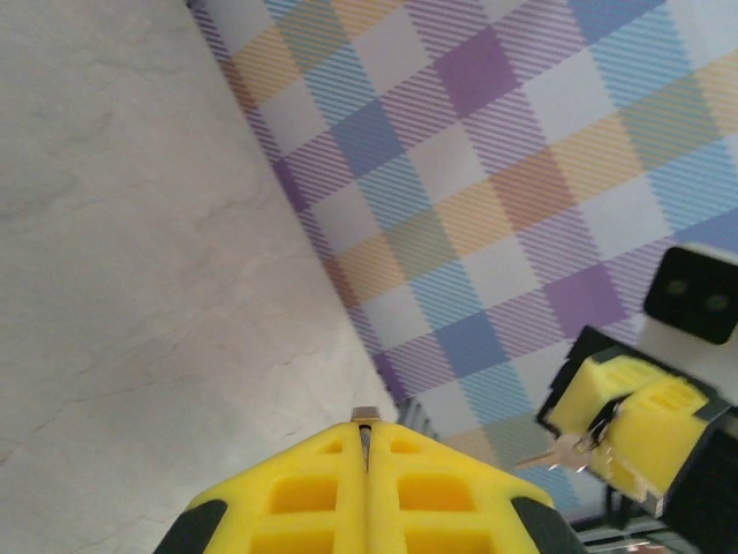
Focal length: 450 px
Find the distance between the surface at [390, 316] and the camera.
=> 73.0 centimeters from the camera.
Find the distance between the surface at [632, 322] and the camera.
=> 62.9 centimeters from the camera.
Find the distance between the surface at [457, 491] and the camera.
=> 7.0 centimeters from the camera.
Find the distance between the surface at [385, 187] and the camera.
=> 68.5 centimeters from the camera.
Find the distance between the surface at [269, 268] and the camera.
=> 52.9 centimeters from the camera.
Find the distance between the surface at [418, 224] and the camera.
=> 68.4 centimeters from the camera.
